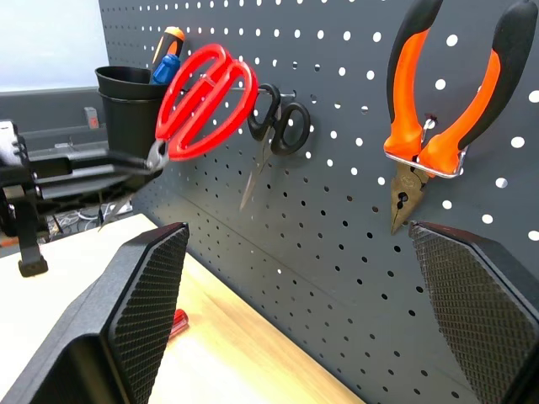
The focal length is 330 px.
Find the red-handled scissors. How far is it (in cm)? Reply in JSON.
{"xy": [178, 125], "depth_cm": 23.7}
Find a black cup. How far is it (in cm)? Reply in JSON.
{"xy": [131, 100], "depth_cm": 34.2}
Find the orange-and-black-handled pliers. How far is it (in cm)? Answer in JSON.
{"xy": [439, 159], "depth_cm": 18.6}
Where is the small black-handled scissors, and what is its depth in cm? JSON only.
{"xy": [275, 119], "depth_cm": 28.6}
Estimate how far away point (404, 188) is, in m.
0.220
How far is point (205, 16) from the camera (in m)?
0.341
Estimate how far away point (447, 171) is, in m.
0.188
